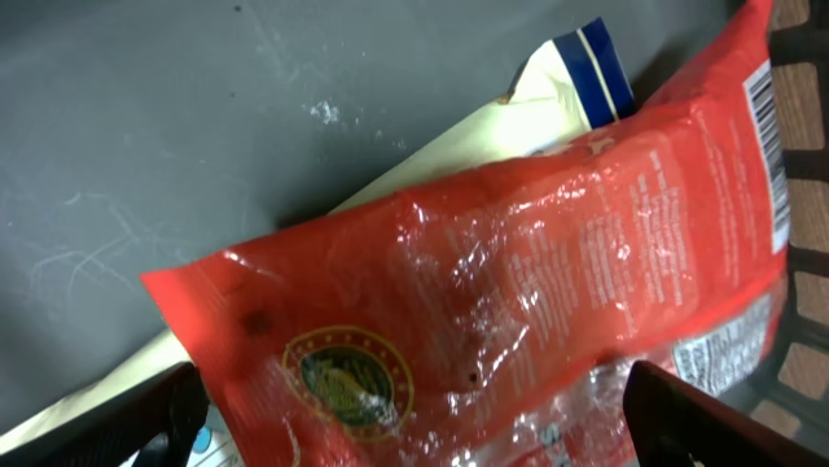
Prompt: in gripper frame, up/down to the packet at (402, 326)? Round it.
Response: up by 0.02 metres

